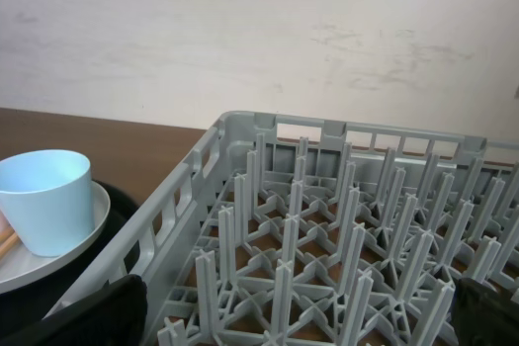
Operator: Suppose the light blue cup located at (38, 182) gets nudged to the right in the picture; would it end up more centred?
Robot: yes
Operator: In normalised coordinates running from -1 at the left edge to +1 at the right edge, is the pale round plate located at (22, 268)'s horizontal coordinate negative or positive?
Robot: negative
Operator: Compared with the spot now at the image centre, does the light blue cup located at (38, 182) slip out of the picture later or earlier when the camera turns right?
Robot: earlier
